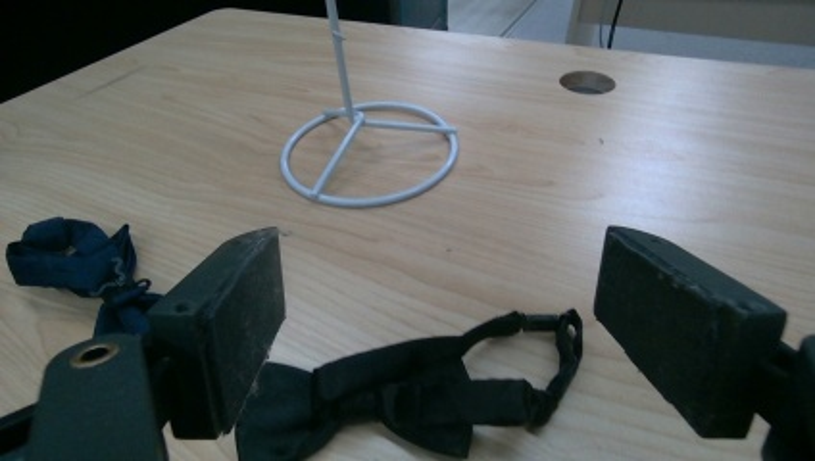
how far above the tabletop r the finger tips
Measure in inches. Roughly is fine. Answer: 4
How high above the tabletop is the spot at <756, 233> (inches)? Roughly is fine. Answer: 0
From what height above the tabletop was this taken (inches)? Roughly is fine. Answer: 7
